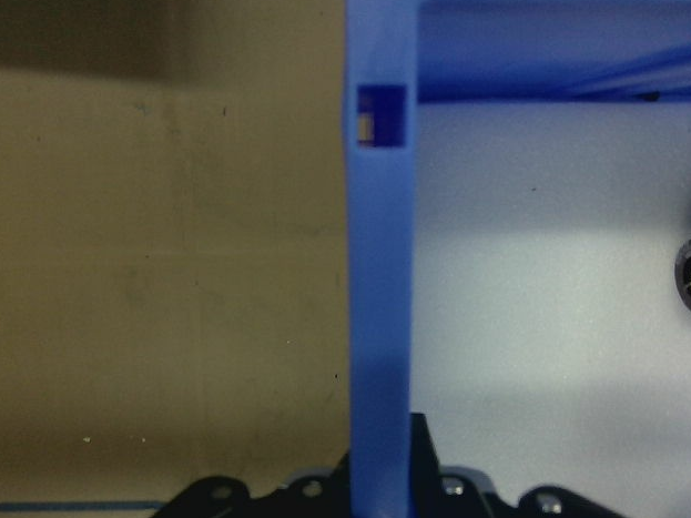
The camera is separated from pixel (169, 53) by 37.4 centimeters.
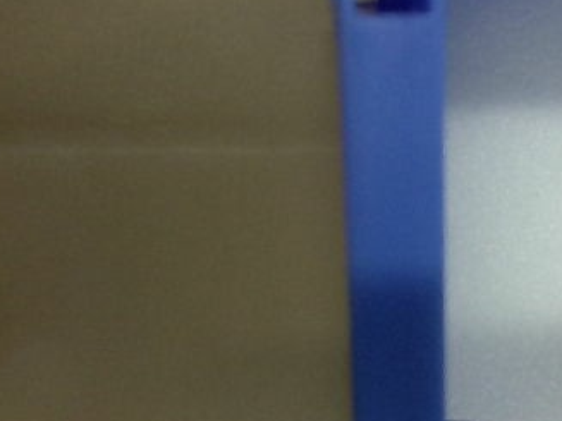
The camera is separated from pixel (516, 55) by 21.5 centimeters.
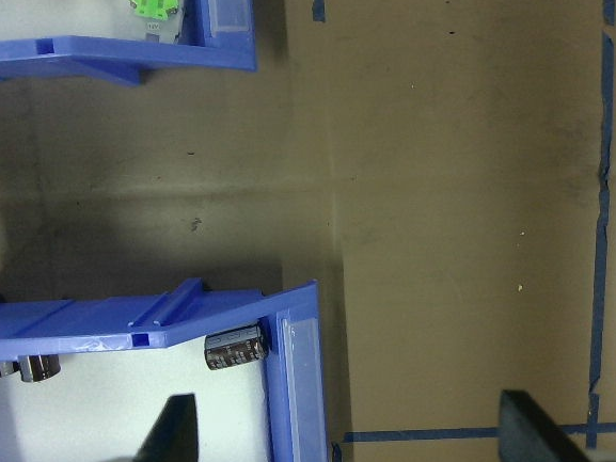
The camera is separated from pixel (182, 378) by 43.0 centimeters.
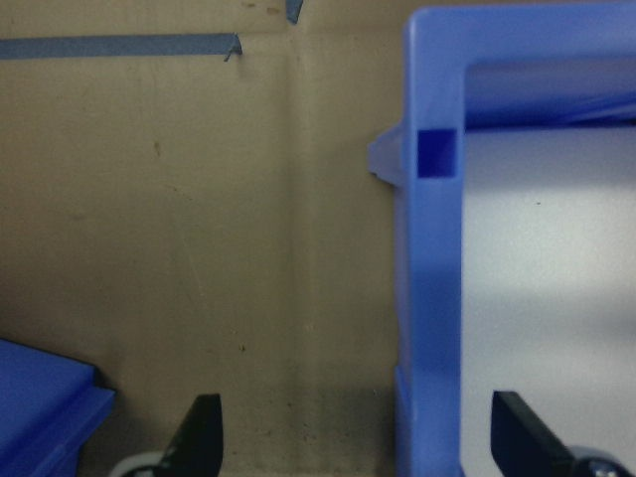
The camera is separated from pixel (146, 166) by 22.7 centimeters.
